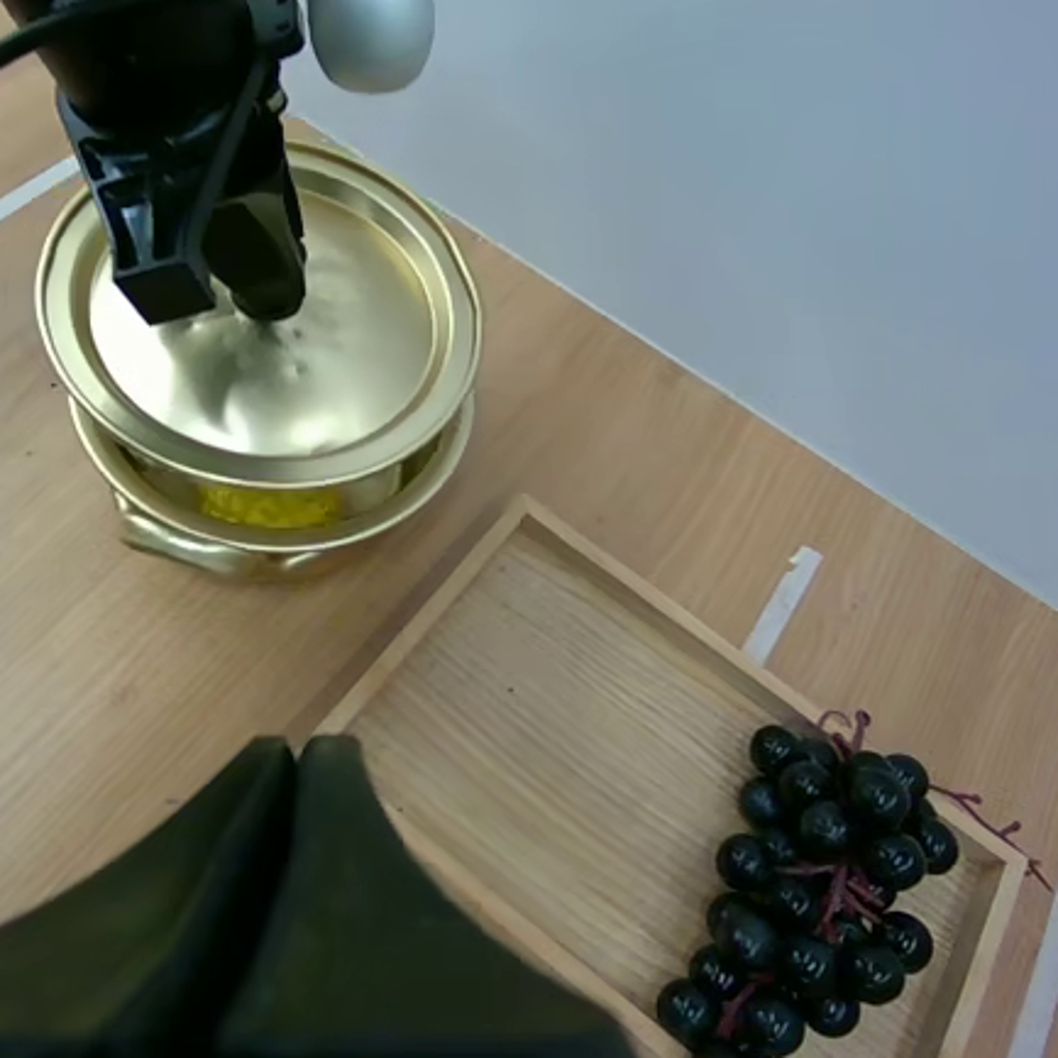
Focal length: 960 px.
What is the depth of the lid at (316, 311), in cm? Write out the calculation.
True size: about 16.2 cm
Opposite edges: (61, 375), (466, 275)
Size in pixels = sqrt((466 - 61)^2 + (375 - 275)^2) = 417 px
Depth = focal length * true size / size in pixels = 960 * 16.2 / 417 = 37.3 cm
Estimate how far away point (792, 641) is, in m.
0.45
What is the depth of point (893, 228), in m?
0.40
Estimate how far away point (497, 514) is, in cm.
45.9
